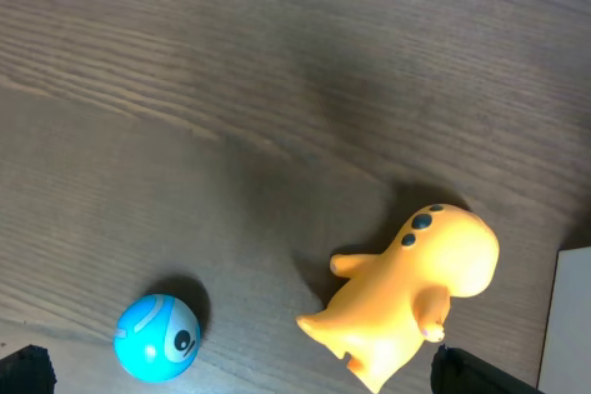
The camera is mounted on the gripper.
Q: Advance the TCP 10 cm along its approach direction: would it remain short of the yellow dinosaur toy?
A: yes
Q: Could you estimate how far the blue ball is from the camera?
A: I'd say 26.1 cm.
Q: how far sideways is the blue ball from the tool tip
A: About 5.1 cm left.
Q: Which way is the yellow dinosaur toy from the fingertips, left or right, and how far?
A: 9.4 cm right or so.
